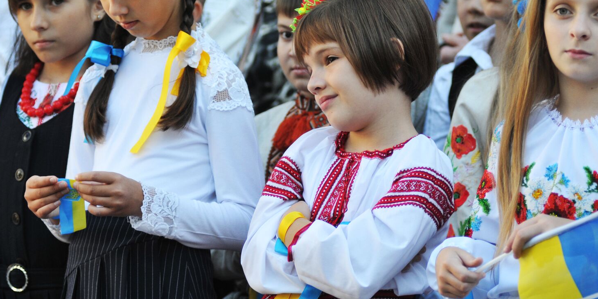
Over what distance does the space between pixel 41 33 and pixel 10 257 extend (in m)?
0.91

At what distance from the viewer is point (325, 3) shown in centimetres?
500

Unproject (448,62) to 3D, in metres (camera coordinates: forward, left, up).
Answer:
(8.45, -0.78, 0.46)

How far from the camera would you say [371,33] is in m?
4.79

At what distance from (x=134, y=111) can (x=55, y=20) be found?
3.30ft

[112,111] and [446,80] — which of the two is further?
[446,80]

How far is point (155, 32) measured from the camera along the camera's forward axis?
581 cm

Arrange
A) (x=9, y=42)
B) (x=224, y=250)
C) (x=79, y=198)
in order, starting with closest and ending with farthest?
(x=79, y=198) < (x=224, y=250) < (x=9, y=42)

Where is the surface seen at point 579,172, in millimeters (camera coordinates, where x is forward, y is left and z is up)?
(4325, -754, -62)

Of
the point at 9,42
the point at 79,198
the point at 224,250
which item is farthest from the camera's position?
the point at 9,42

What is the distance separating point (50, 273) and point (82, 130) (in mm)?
652

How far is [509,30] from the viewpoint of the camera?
20.1ft

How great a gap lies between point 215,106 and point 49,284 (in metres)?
1.15

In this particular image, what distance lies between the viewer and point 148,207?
517 cm

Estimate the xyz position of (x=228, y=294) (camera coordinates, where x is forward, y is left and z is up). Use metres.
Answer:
(7.31, 0.32, -0.66)

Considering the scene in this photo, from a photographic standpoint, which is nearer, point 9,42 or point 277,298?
point 277,298

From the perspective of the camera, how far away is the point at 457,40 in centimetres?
836

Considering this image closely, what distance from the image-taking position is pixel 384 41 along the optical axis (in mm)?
4788

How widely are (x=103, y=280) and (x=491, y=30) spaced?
283cm

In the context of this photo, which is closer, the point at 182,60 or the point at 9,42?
the point at 182,60

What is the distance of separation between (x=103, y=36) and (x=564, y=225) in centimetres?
340

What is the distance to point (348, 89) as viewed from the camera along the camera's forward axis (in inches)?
186

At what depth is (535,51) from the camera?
4750 mm
